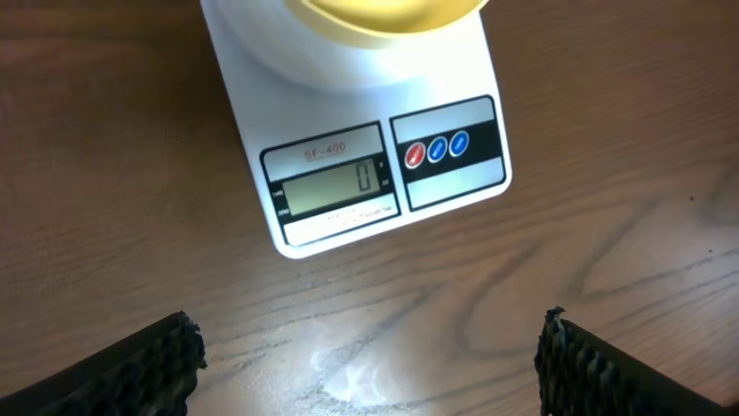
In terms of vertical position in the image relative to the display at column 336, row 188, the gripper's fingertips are further down.
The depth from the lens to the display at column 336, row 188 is 20.7 centimeters.
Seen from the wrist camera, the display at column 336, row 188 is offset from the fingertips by 1.9 centimeters left.
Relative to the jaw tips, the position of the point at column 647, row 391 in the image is lower.
